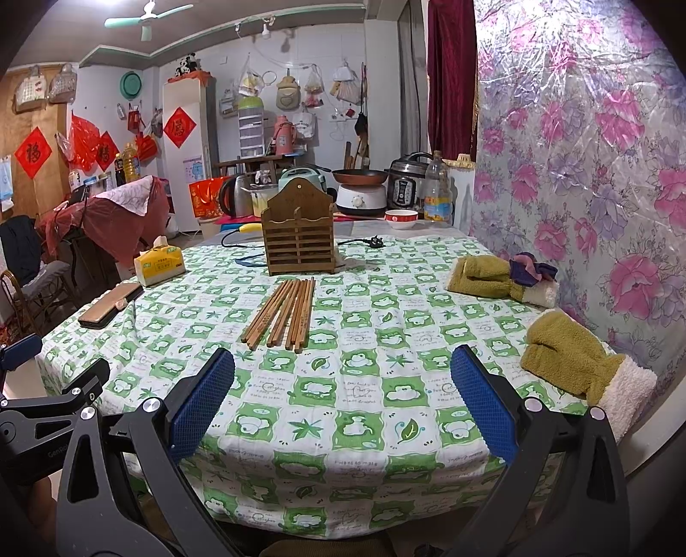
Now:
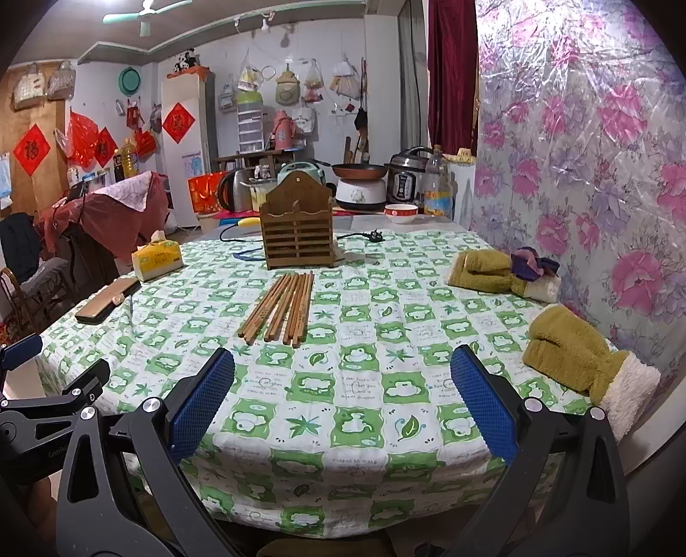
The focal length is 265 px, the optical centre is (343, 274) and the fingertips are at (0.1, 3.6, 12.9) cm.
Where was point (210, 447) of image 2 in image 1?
[215, 449]
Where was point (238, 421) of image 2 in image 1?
[242, 425]
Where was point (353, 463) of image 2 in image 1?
[354, 465]
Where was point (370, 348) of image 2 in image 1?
[371, 354]
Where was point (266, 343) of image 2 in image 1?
[268, 348]
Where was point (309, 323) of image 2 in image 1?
[311, 329]
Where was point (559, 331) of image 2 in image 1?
[556, 336]
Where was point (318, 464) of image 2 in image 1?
[320, 466]
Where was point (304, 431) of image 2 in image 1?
[307, 434]
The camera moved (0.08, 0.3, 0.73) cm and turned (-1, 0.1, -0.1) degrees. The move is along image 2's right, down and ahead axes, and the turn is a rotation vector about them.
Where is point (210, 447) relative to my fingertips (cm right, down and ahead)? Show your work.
Same point in image 1: (215, 449)
Lens distortion: too large to triangulate
Depth by eye ≈ 16.8 cm
Right of the camera ≈ -11.3 cm
Down from the camera ≈ 14.7 cm
From the fingertips = (right, down, depth) - fingertips = (-11.3, 14.7, 16.8) - (0.1, 3.6, 12.9) = (-11.4, 11.1, 3.9) cm
Between the fingers? no
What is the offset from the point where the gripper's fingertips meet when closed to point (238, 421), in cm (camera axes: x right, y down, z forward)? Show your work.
Same point in image 1: (242, 425)
Lens distortion: too large to triangulate
Depth by eye ≈ 19.5 cm
Right of the camera ≈ -9.3 cm
Down from the camera ≈ 13.1 cm
From the fingertips = (right, down, depth) - fingertips = (-9.3, 13.1, 19.5) - (0.1, 3.6, 12.9) = (-9.4, 9.5, 6.6) cm
Between the fingers? no
